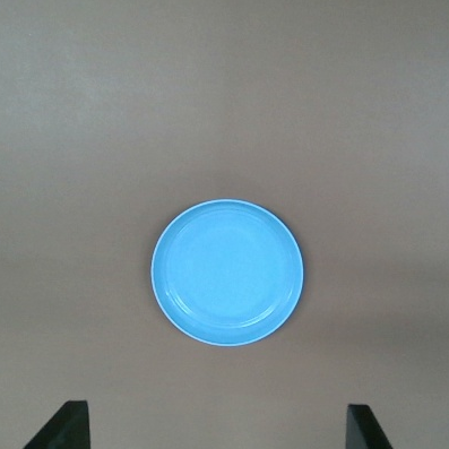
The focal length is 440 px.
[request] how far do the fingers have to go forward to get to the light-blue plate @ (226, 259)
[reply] 16.7 inches
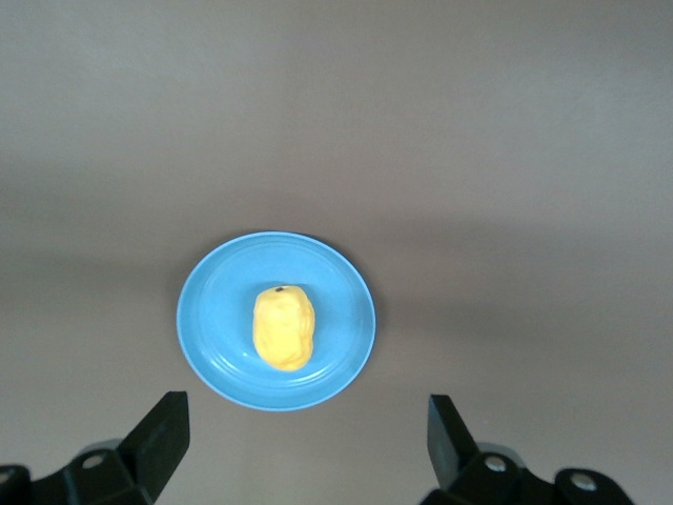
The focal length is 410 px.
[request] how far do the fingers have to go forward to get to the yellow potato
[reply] 8.4 inches
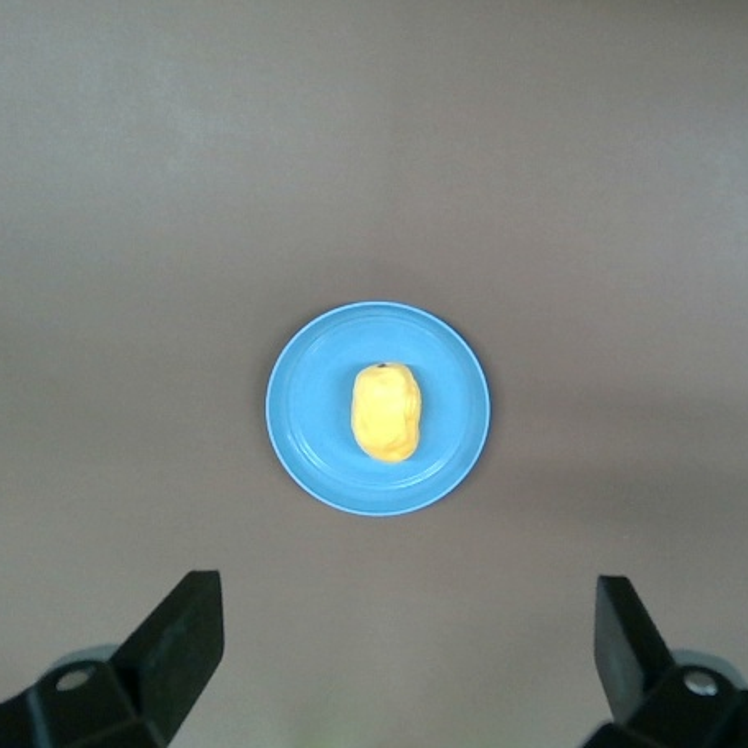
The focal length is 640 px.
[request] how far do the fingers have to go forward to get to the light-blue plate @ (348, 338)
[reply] 16.3 inches
